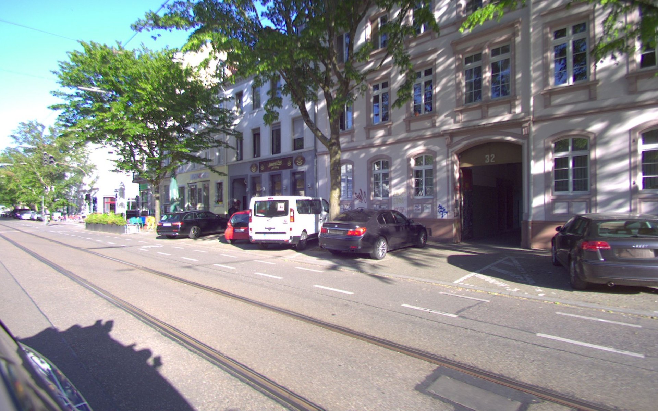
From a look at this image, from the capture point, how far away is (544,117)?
11646 mm

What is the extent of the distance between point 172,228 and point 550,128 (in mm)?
16870

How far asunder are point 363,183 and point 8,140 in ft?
170

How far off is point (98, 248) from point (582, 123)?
62.4ft

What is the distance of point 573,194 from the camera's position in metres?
11.3

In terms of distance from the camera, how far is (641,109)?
10.1 meters

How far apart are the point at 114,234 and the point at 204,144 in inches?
334

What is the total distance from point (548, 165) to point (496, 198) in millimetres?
6543

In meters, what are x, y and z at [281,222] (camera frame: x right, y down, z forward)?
(-1.45, 0.62, 11.83)

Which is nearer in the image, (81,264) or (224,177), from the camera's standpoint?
(81,264)

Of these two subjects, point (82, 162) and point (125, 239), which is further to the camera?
point (82, 162)

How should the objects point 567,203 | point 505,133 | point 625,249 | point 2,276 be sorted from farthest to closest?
point 505,133 → point 567,203 → point 2,276 → point 625,249

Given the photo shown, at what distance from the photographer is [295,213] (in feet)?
39.1

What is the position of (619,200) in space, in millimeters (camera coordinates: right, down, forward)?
(8993, -125, 10421)

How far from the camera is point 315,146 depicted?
19196mm

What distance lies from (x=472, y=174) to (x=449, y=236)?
10.7 feet

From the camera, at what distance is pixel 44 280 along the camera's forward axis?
759 centimetres

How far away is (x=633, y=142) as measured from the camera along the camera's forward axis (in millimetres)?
10170

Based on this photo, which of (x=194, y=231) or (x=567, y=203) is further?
(x=194, y=231)

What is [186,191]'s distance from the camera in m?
30.2

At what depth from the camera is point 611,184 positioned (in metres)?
10.5

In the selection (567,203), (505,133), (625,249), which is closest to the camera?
(625,249)

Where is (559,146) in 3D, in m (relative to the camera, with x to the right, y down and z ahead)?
(8.24, -1.98, 11.96)
